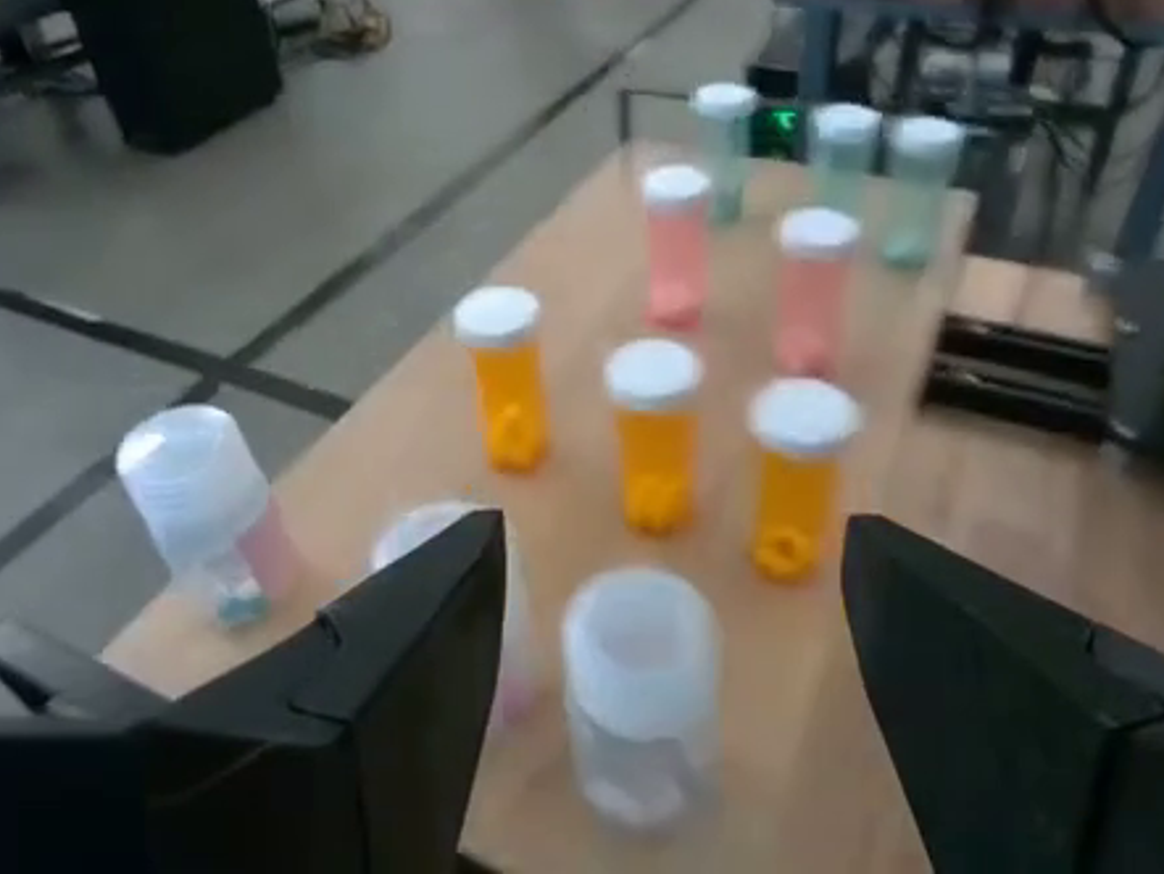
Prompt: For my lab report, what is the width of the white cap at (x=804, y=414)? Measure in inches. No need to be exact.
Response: 1 inch

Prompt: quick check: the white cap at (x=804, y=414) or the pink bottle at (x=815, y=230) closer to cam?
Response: The white cap

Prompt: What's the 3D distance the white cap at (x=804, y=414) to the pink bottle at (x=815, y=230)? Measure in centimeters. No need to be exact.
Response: 10 centimeters

